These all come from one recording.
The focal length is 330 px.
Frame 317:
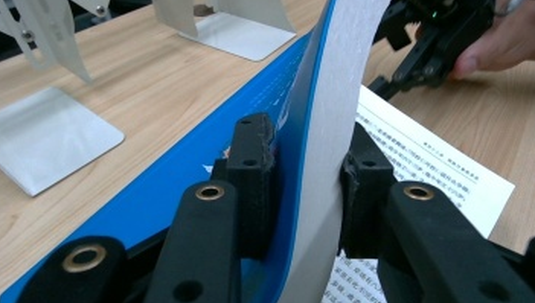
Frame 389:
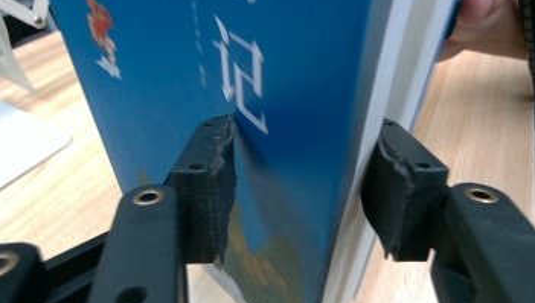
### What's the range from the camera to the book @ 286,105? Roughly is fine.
83 mm.

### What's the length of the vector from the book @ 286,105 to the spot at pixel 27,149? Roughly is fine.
297 mm.

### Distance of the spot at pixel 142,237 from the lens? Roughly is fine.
62 mm.

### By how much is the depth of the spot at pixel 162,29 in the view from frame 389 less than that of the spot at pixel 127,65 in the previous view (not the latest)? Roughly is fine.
273 mm.

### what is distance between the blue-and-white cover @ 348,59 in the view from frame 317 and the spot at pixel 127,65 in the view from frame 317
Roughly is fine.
356 mm.

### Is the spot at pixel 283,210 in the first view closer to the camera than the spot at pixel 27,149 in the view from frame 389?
Yes.

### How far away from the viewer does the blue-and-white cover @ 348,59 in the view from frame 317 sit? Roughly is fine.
82 mm.

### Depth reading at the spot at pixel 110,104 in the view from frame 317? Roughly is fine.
328 mm.

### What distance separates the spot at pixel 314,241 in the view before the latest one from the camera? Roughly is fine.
83 mm.

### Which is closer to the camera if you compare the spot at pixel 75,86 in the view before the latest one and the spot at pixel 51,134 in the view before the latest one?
The spot at pixel 51,134 in the view before the latest one.

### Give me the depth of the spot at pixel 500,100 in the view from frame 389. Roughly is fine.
317 mm.

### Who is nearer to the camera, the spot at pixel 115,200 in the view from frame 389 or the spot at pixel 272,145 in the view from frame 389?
The spot at pixel 272,145 in the view from frame 389.

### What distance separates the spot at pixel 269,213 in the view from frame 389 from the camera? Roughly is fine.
113 mm.

